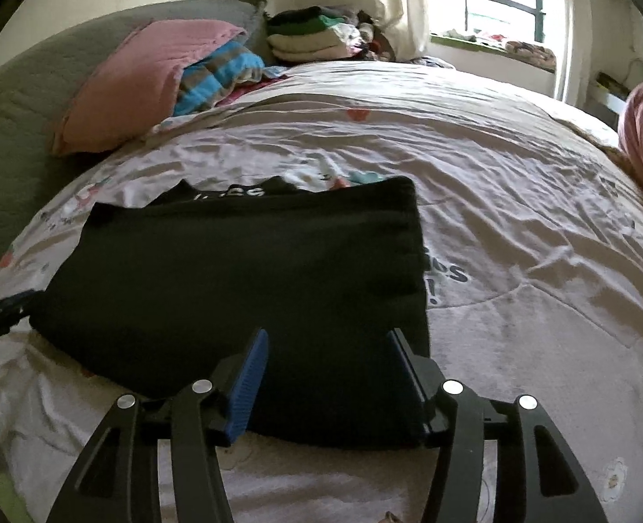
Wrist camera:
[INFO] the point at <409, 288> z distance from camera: 16.4 cm.
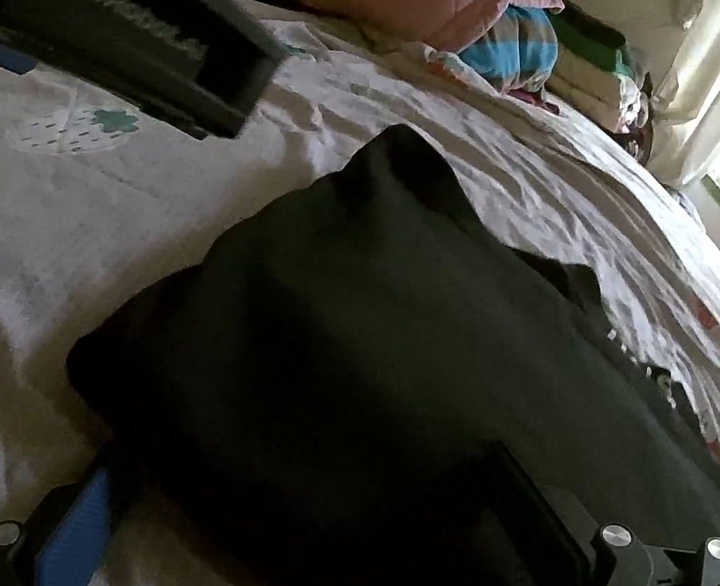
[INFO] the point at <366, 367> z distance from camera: 11.3 cm.
